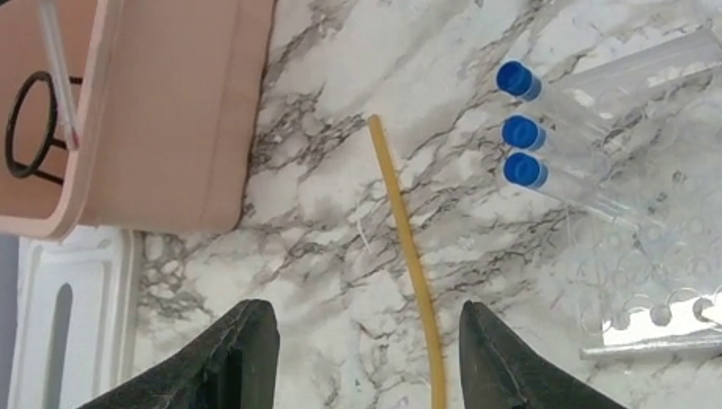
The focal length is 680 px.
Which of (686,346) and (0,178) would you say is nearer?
(686,346)

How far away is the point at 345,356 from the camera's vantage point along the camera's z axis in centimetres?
43.4

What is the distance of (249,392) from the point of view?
4.71 inches

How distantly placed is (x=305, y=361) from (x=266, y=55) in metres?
0.242

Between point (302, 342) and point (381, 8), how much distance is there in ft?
0.763

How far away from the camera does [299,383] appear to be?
45.8 cm

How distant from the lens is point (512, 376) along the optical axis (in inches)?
3.76

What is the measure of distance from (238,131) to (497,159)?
22.0 cm

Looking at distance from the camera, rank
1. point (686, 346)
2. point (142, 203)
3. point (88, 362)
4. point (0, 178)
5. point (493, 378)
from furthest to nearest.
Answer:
point (88, 362)
point (0, 178)
point (142, 203)
point (686, 346)
point (493, 378)

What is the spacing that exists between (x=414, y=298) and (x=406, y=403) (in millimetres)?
62

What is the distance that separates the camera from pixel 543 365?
102mm

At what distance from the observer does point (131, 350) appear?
0.606m

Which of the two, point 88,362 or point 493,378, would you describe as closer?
point 493,378

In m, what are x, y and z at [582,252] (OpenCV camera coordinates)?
(0.112, 0.024, 0.338)

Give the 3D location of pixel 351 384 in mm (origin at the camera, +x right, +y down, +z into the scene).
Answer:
(-6, 114, 426)

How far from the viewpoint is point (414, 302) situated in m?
0.404

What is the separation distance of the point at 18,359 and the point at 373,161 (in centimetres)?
50.6

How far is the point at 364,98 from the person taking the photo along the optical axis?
1.523ft

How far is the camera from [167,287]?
1.920 ft

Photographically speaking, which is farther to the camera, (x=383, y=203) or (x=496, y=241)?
(x=383, y=203)

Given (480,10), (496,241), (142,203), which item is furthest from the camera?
(142,203)

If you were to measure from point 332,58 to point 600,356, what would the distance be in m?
0.281

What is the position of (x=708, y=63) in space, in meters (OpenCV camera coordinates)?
(0.162, -0.066, 0.312)
